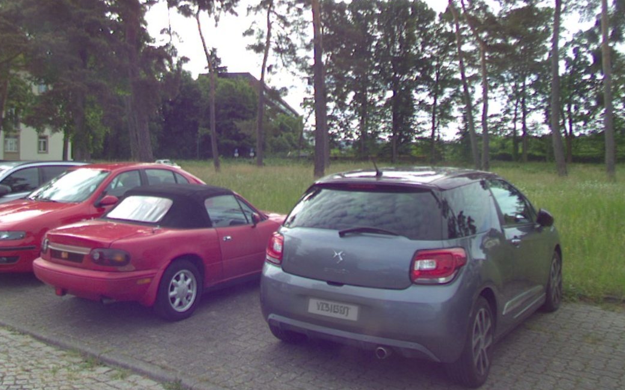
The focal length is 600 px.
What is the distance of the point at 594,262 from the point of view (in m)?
7.79

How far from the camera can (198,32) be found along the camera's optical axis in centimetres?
4557

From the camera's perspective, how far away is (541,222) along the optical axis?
238 inches

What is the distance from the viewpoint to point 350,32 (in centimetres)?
5535

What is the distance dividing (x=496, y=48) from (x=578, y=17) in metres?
14.9

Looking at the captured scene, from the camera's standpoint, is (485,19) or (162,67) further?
(485,19)

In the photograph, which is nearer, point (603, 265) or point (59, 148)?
point (603, 265)

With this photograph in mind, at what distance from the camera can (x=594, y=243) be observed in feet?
25.8

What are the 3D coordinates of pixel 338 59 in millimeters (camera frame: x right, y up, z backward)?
(2309, 12514, -57538)

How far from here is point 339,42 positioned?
5817 centimetres

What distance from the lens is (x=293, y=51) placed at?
57538mm

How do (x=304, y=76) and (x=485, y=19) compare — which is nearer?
(x=485, y=19)

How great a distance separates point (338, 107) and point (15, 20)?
135 ft

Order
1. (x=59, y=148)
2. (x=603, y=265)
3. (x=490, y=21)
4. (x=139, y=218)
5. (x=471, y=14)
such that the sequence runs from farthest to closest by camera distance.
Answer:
(x=59, y=148) > (x=490, y=21) > (x=471, y=14) > (x=603, y=265) > (x=139, y=218)

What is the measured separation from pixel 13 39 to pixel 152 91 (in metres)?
5.14

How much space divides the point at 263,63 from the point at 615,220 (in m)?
48.7

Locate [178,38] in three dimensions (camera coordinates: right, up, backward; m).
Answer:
(-4.07, 4.62, -17.56)

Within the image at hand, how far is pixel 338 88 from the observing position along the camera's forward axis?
176 feet

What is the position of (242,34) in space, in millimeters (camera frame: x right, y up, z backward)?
(-7280, 16206, -60981)

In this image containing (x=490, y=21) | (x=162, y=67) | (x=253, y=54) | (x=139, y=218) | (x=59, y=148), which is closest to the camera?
(x=139, y=218)

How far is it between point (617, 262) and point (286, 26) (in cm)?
5284

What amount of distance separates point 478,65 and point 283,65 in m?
18.0

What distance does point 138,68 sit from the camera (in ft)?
55.4
